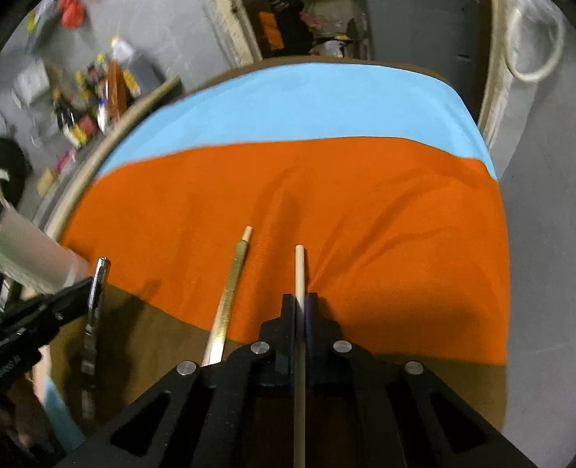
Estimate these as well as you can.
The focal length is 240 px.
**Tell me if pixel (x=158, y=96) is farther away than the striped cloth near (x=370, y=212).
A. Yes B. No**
A.

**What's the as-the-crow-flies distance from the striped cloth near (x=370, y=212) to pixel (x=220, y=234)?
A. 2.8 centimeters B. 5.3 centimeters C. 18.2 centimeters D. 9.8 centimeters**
D.

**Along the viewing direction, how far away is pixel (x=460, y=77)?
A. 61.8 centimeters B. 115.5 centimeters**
A.

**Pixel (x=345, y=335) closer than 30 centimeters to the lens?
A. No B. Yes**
B.

